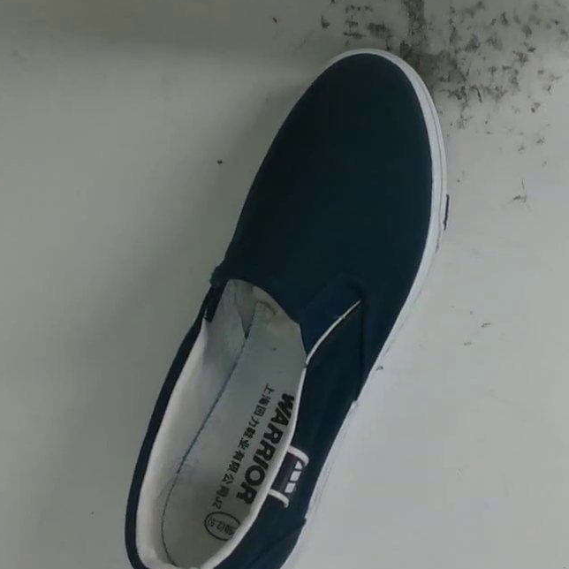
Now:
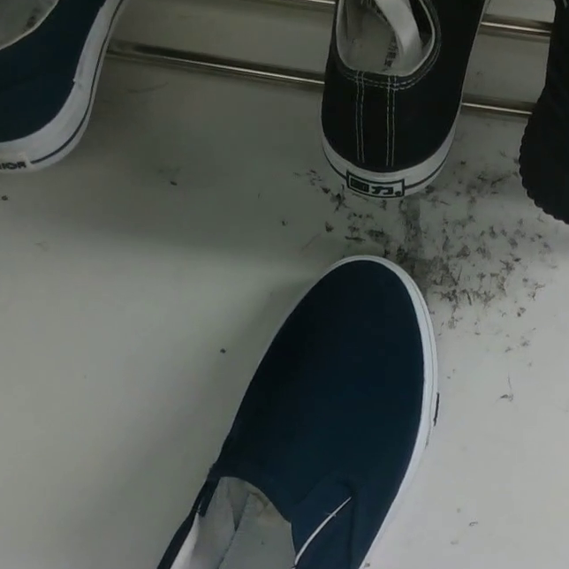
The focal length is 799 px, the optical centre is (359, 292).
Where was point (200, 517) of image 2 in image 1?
[207, 322]
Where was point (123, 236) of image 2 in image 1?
[103, 41]
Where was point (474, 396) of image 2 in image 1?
[486, 198]
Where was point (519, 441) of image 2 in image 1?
[533, 241]
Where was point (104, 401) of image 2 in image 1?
[101, 218]
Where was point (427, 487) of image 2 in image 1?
[438, 291]
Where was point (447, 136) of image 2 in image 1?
out of view
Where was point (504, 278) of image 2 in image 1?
[518, 71]
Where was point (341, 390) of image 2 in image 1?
[346, 192]
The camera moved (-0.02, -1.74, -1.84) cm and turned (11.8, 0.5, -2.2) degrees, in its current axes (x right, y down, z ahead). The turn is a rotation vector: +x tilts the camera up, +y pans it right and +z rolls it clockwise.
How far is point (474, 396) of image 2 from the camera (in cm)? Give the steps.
Same point in image 1: (486, 198)
Lens distortion: small
Corrected for the turn = (486, 198) rotated by (-11.8, -0.5, 2.2) degrees = (479, 368)
Disparity in y = 368 - 396 = -28 px
Pixels from centre = 368 - 292 = 76 px
Depth = (focal length × move down - pixels from centre × move ahead) / disparity = (799 × (-1.74) - 76 × (-1.84)) / (-28) = (-1390.26 - (-139.84)) / (-28) = -1250.42 / (-28) = 44.7 cm
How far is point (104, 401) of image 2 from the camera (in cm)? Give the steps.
Same point in image 1: (101, 218)
Lens distortion: small
Corrected for the turn = (101, 218) rotated by (-11.8, -0.5, 2.2) degrees = (93, 373)
Disparity in y = 373 - 401 = -28 px
Pixels from centre = 373 - 292 = 81 px
Depth = (focal length × move down - pixels from centre × move ahead) / disparity = (799 × (-1.74) - 81 × (-1.84)) / (-28) = (-1390.26 - (-149.04)) / (-28) = -1241.22 / (-28) = 44.3 cm
